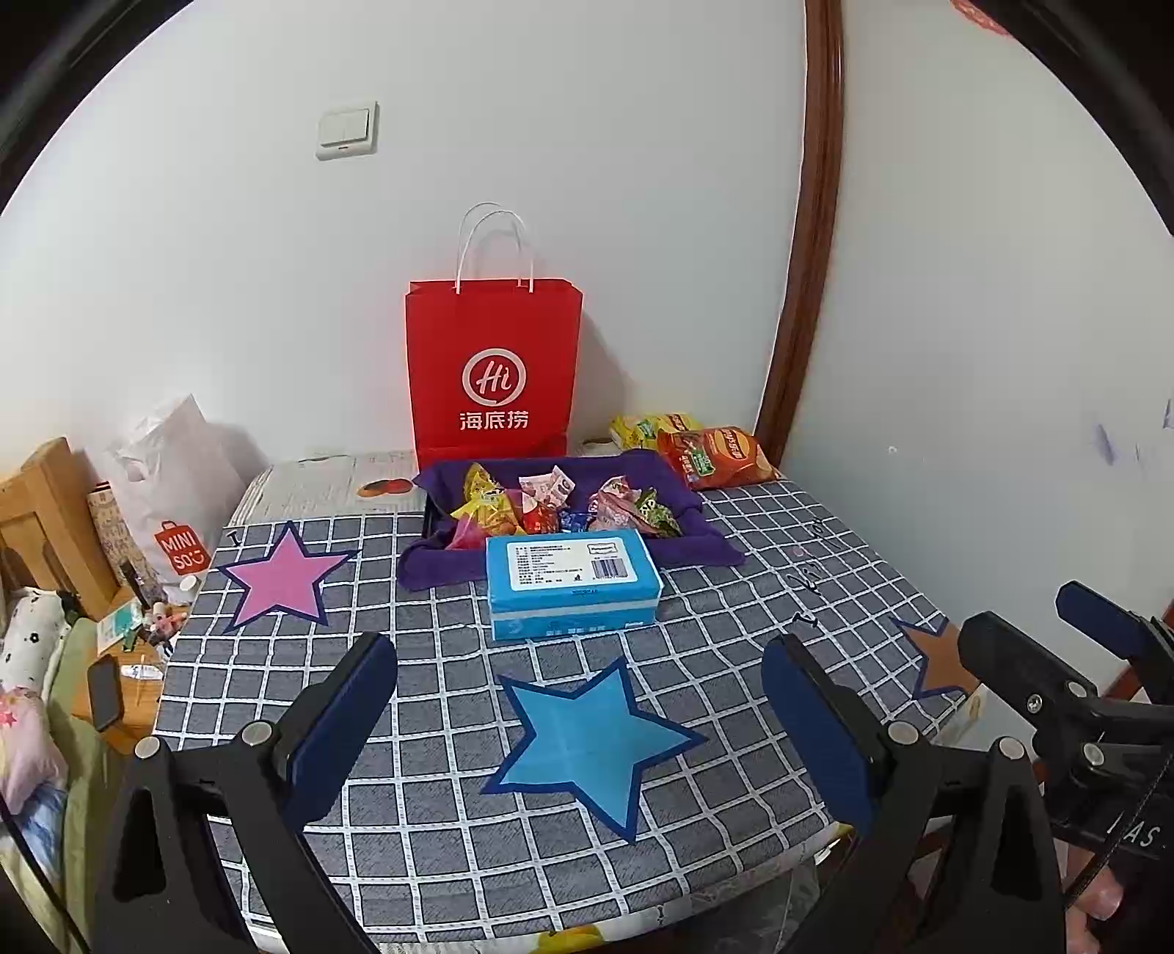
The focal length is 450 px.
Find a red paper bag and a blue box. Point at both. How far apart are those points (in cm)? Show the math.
Red paper bag: at (491, 349), depth ~ 54.7 cm
Blue box: at (552, 584), depth ~ 39.0 cm
Gap across the image ~ 28.6 cm
Depth gap = 54.7 - 39.0 = 15.7 cm
Total distance = sqrt(gap across the image**2 + depth gap**2) = sqrt(28.6**2 + 15.7**2) = 32.6 cm
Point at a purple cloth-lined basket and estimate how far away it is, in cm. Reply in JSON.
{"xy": [425, 564], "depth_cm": 44.2}
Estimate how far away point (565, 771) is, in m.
0.292
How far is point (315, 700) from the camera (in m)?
0.075
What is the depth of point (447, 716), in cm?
32.2
